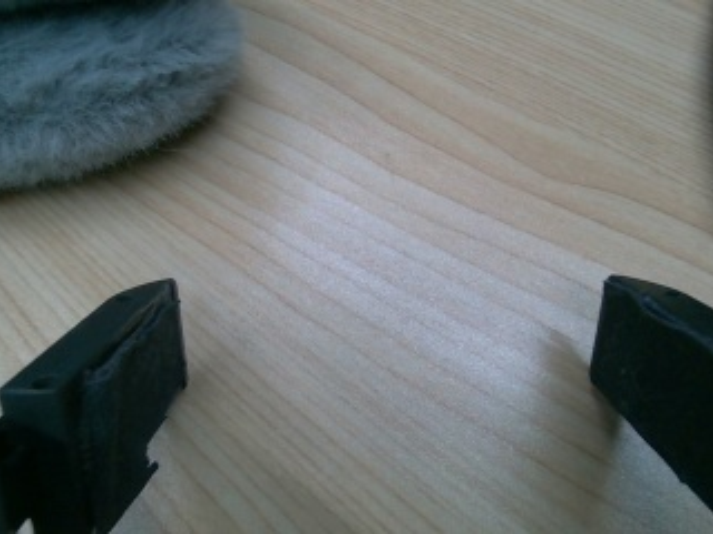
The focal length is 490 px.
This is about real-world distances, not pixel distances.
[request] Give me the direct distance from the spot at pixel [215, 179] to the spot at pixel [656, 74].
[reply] ~13.3 centimetres.
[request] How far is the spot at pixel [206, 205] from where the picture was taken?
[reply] ~12.1 centimetres.
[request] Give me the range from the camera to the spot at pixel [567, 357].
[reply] ~10.4 centimetres.
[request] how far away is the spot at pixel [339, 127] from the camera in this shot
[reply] ~13.4 centimetres.
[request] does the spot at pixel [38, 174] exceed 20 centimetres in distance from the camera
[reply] No.
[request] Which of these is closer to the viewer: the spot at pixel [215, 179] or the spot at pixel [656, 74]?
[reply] The spot at pixel [215, 179].
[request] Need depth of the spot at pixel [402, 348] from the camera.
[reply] ~10.4 centimetres.
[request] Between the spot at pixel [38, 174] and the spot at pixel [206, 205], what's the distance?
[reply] ~3.9 centimetres.
